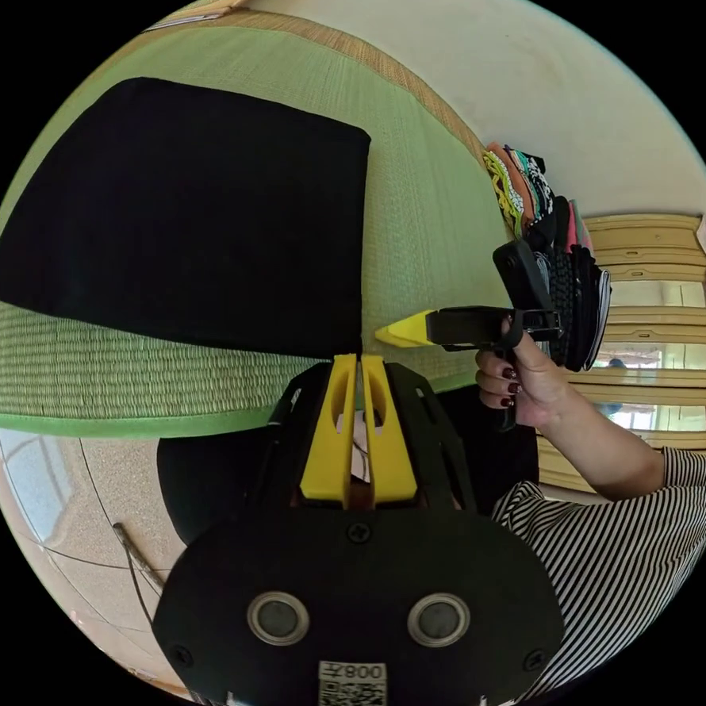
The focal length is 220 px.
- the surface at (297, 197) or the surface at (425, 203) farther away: surface at (425, 203)
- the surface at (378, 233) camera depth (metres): 0.267
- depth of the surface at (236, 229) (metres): 0.152
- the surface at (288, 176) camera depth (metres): 0.176
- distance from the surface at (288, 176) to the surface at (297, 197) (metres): 0.028
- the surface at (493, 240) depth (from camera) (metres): 0.538
